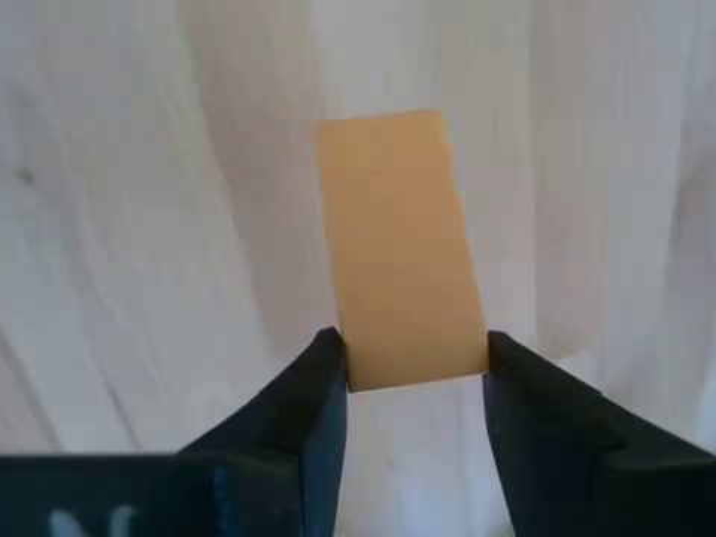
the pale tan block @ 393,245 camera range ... 10cm
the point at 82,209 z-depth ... 18cm
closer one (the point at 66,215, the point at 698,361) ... the point at 66,215
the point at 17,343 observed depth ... 19cm
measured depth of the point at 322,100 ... 19cm
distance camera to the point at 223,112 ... 18cm
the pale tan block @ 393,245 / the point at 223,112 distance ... 11cm
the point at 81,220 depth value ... 18cm
